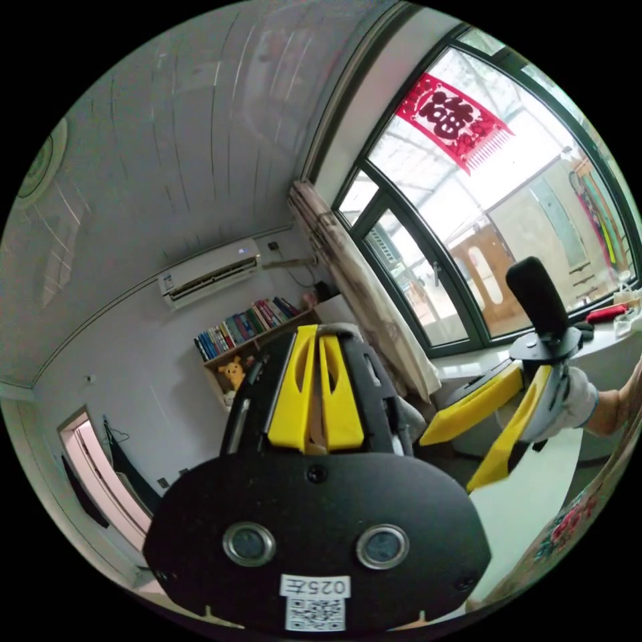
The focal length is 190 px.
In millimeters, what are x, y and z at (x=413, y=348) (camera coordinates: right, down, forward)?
(730, 189, 1455)

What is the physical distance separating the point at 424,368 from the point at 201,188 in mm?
2525

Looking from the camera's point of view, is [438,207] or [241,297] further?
[241,297]

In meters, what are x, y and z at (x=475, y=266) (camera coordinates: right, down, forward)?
(1.296, -0.513, 1.264)

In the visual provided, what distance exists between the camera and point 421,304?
6.158 ft

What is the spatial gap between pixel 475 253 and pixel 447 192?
57.1 centimetres

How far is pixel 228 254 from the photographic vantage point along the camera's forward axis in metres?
1.871

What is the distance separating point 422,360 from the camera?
1.459 m

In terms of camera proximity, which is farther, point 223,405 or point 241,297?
point 241,297

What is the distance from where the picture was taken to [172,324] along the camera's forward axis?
68.28 inches

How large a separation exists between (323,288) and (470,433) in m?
2.217

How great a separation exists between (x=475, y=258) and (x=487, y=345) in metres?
0.779

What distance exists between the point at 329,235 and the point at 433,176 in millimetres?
1096

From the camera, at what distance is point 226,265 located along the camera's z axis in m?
1.836

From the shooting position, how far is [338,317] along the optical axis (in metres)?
1.913

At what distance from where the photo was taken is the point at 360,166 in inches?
60.11

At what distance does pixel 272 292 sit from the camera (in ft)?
7.048

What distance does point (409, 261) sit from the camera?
1771mm

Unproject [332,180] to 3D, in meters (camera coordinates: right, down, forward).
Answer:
(0.075, -1.582, 1.678)

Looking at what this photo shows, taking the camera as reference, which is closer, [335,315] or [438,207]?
[438,207]

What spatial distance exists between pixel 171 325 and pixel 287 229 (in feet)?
6.406
